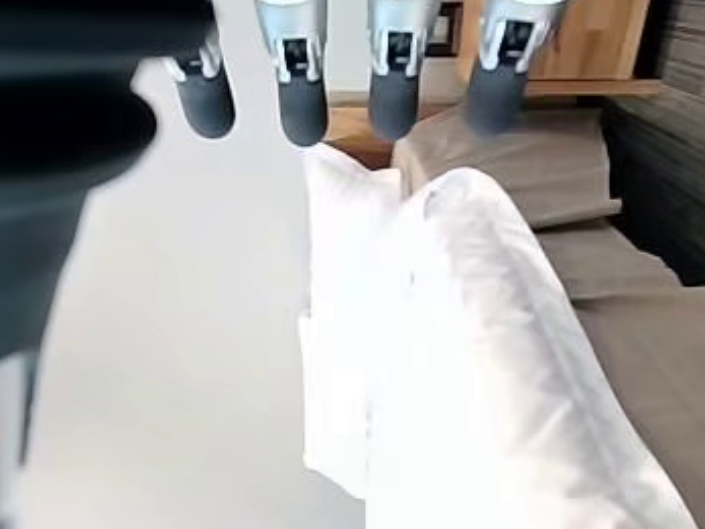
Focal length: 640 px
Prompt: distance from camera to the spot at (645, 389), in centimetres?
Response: Roughly 73.1 centimetres

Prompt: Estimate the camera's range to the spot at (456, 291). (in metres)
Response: Roughly 0.906 metres

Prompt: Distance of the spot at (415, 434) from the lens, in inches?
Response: Roughly 32.1 inches

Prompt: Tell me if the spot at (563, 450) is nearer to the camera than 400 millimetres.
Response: No

